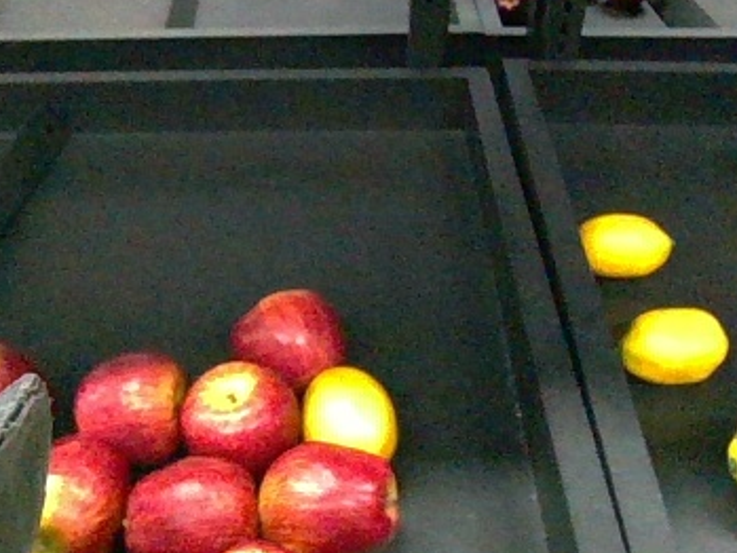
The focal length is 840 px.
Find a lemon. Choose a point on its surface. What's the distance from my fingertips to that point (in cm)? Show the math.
Where the fingertips would meet: pixel (392, 412), depth: about 10.0 cm
Lemon: pixel (674, 345), depth: about 63.0 cm
Ahead = object depth - fingertip depth = 63.0 - 10.0 = 53.0 cm
Right of the fingertips: about 25.4 cm
Down from the fingertips: about 6.9 cm
Straight-line distance = sqrt(ahead^2 + right^2 + down^2) = sqrt(53.0^2 + 25.4^2 + 6.9^2) = 59.2 cm
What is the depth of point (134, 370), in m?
0.584
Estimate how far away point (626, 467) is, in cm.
50.9
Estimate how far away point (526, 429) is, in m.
0.601
